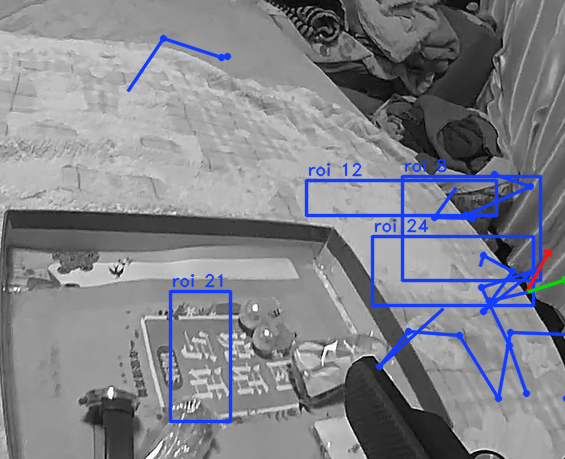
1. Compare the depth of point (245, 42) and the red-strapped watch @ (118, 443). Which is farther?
That's point (245, 42).
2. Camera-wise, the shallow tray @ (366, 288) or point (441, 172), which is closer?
It looks like the shallow tray @ (366, 288) is nearer.
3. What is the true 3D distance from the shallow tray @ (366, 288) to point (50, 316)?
approx 270 mm
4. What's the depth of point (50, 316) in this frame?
Its depth is about 292 mm.
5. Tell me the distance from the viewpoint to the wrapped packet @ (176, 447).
I'd say 244 mm.
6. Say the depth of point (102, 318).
That's 309 mm.
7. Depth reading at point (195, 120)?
That's 619 mm.
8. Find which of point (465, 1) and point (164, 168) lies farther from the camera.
Point (465, 1), it's more distant.
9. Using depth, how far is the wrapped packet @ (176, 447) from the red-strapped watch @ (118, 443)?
approx 48 mm
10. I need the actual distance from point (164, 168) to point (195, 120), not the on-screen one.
149 mm
